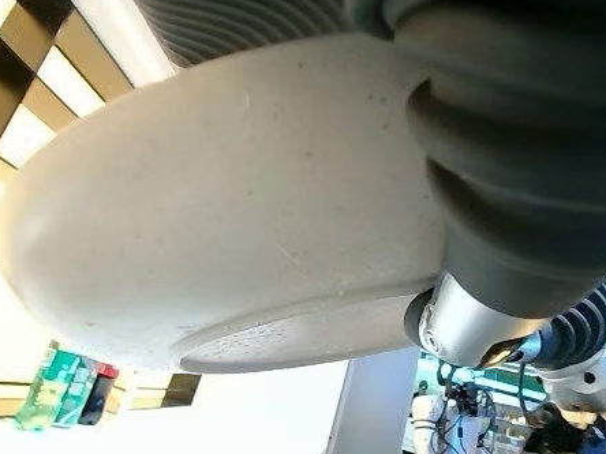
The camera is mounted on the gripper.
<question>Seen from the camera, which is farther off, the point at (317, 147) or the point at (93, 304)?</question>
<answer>The point at (93, 304) is more distant.</answer>
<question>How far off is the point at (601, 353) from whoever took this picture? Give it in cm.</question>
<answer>Around 29 cm.</answer>
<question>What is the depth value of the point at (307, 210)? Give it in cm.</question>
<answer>11 cm from the camera.</answer>
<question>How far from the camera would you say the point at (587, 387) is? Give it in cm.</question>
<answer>Maybe 29 cm.</answer>
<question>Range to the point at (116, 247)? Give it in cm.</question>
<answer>12 cm, roughly.</answer>
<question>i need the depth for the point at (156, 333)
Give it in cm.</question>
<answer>Around 14 cm.</answer>
